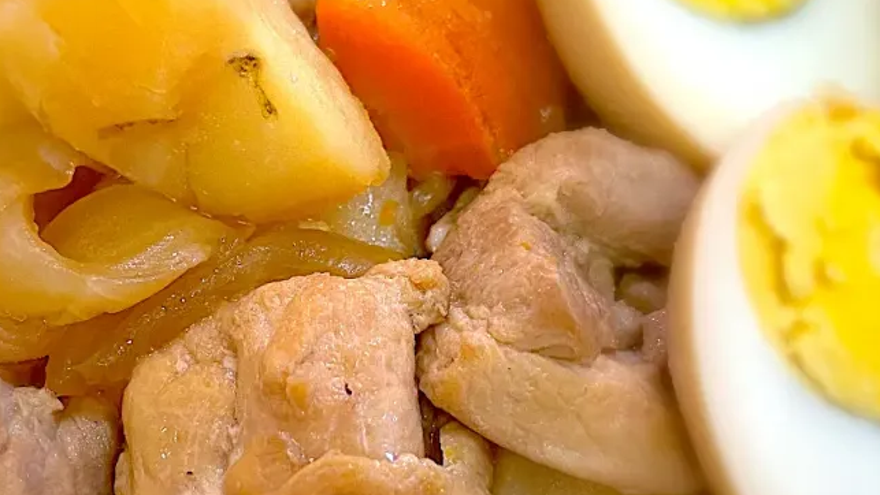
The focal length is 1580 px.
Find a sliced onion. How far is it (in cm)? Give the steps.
Location: (195, 302)
Edges: (47, 372), (387, 250)
Apparent size = sqrt((387 - 47)^2 + (372 - 250)^2) = 361 px
Physical size: about 4.5 cm
Depth = focal length * physical size / apparent size = 1580 * 4.5 / 361 = 19.7 cm
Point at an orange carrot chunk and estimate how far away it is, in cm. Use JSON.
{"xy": [442, 52], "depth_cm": 20.1}
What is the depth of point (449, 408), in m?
0.187
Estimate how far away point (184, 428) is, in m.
0.185
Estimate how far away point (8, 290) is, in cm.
19.2
